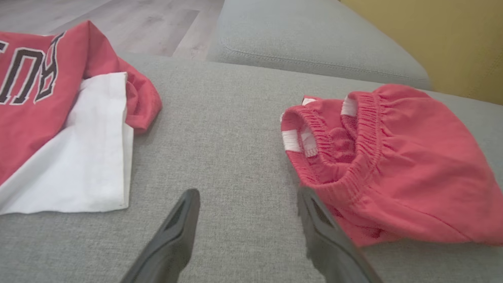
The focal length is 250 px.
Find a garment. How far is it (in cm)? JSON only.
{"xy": [383, 151], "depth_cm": 16.5}
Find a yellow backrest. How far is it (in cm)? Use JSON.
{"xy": [482, 30], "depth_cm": 51.8}
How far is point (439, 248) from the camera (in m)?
0.174
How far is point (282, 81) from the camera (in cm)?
33.7
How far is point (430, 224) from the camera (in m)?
0.146
